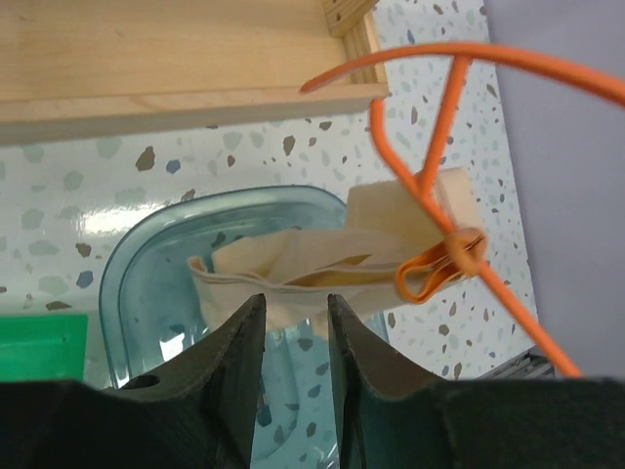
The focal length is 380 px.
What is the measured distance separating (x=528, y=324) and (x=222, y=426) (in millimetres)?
147

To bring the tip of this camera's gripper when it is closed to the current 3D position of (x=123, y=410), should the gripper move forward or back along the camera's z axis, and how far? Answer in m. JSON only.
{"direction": "back", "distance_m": 0.106}

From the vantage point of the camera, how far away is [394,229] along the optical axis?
0.215 metres

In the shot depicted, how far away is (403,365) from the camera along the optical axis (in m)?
0.080

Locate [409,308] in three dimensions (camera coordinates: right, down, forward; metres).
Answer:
(0.124, 0.096, 0.519)

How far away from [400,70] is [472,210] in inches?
16.84

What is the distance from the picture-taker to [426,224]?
0.191 meters

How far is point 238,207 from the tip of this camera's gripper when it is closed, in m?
0.191

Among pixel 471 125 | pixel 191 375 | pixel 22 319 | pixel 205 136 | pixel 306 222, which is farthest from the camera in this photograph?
pixel 471 125

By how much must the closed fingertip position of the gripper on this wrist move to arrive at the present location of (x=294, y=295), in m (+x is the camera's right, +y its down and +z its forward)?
(-0.007, 0.013, 0.095)

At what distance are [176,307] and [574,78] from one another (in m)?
0.355

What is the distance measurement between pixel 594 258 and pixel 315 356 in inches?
17.90

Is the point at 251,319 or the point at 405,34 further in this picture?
the point at 405,34

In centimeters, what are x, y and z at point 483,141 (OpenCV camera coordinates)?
(27.0, -15.8, 62.0)

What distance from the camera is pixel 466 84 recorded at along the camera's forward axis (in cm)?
60.8

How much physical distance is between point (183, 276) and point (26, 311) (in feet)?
0.421

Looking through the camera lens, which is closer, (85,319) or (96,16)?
(85,319)

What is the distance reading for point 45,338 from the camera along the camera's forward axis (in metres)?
0.283

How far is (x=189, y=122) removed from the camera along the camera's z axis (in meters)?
0.374

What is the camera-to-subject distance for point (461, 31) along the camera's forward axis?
61.1cm

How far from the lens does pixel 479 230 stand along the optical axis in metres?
0.164

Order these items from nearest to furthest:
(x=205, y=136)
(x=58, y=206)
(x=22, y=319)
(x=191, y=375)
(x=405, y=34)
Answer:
(x=191, y=375), (x=22, y=319), (x=58, y=206), (x=205, y=136), (x=405, y=34)

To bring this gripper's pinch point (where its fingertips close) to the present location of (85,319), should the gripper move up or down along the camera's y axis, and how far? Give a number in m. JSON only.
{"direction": "down", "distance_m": 0.041}

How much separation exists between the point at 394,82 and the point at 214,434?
541mm

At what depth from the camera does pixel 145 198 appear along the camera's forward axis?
36.6cm

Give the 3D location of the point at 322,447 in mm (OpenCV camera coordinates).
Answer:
(5, 245, 440)

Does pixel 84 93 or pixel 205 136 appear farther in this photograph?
pixel 205 136
